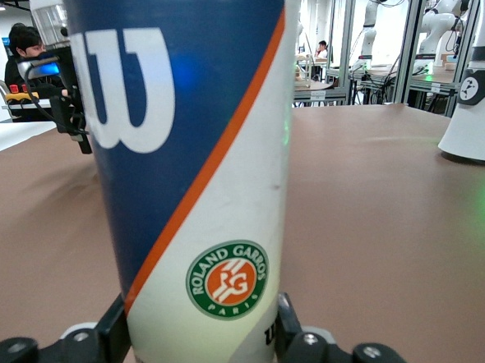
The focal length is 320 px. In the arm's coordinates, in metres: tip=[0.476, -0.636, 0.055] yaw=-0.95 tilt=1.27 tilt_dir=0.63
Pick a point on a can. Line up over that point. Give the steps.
Can: at (186, 79)
Going straight down, the gripper lands: below the picture
Offset right in the picture: about 0.007 m
Offset up in the picture: about -0.048 m, ignoring height (the point only appears above the landing spot because of the viewpoint)
Picture right, in the arm's axes = (cos(yaw), sin(yaw)) = (cos(-0.95), sin(-0.95)) = (0.582, -0.813)
Picture up, in the arm's axes = (-sin(yaw), cos(yaw)) = (0.813, 0.582)
Move = offset right * picture right + offset up * picture up = 0.007 * (0.582, -0.813) + (-0.048) * (0.813, 0.582) = (-0.035, -0.034) m
New position = tip + move = (0.476, -0.636) + (-0.035, -0.034) = (0.441, -0.670) m
Distance to move = sqrt((-0.035)^2 + (-0.034)^2) = 0.049 m
Lined up to begin with (within 0.02 m)? 0.049 >= 0.02, so no
